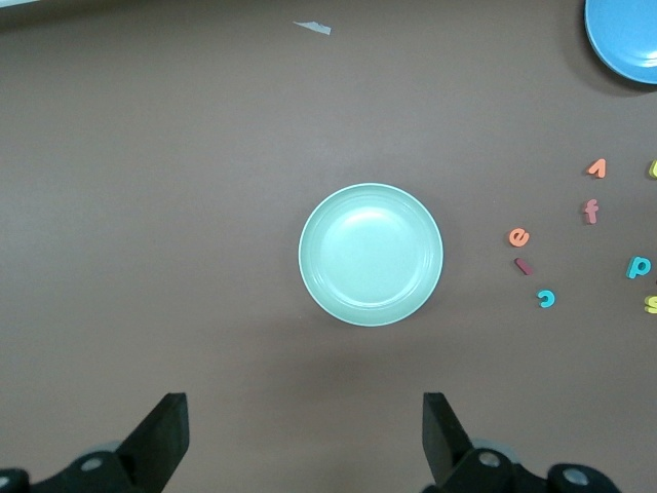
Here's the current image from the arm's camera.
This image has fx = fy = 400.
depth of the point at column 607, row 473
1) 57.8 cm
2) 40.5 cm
1)
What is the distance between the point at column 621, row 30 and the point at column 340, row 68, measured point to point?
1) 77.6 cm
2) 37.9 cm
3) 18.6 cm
2)
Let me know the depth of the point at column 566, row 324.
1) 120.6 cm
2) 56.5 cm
2)
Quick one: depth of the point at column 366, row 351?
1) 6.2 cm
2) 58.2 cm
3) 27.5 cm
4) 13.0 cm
2)
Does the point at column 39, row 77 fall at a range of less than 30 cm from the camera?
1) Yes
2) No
2)
